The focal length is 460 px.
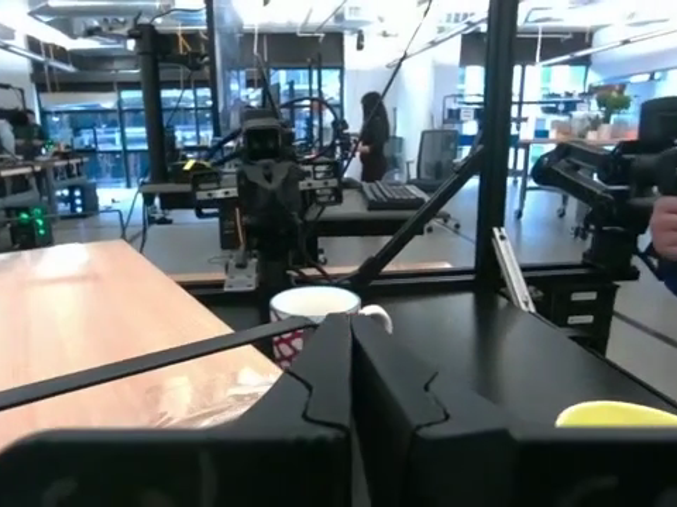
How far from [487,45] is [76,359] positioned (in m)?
0.72

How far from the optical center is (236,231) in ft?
2.21

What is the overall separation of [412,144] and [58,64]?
3602 mm

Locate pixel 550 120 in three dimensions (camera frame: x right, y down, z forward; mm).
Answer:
(2050, -1296, 4578)

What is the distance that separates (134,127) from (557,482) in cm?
504.0

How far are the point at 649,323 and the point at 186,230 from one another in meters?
2.58

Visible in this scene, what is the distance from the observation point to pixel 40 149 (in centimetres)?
410.4

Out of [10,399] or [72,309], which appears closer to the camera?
[10,399]

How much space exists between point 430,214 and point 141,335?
0.57m

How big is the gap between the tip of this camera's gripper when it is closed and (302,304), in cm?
30.7

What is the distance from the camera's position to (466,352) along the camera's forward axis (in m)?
0.54

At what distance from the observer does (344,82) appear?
4.60 meters

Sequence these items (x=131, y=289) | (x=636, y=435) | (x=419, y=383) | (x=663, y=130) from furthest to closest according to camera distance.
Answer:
(x=663, y=130) > (x=131, y=289) > (x=419, y=383) > (x=636, y=435)

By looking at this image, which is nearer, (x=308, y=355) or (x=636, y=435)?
(x=636, y=435)

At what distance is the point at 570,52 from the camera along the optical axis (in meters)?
4.58

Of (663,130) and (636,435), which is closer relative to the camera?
(636,435)

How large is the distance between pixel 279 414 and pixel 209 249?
106.7 cm

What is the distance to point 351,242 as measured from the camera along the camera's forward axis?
3.622 feet

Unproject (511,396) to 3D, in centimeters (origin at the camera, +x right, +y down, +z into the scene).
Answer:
(16.7, 13.9, 45.3)

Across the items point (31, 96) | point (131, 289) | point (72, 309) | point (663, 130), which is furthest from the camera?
point (31, 96)

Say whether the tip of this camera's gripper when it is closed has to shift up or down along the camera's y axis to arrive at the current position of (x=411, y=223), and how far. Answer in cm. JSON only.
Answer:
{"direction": "up", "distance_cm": 6.9}

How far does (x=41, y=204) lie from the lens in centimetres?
398.3

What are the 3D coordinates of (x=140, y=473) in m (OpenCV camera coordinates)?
(-0.016, 0.018, 0.035)

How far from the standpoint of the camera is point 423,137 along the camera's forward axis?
15.594 ft

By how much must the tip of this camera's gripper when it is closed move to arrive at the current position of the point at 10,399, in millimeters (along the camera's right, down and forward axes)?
(-101, 24, 19)

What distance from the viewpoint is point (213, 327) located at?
250 mm

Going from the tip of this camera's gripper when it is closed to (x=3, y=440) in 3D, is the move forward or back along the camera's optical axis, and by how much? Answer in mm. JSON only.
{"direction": "forward", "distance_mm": 48}
